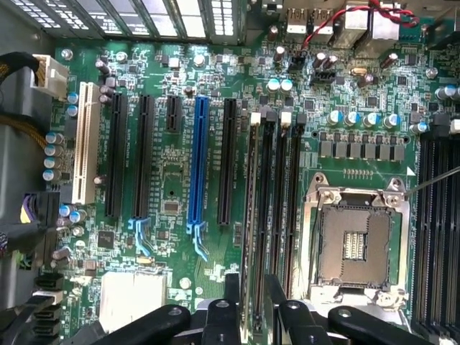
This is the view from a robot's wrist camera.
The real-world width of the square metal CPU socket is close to 1.9 in.
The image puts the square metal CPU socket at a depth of 8.1 in.
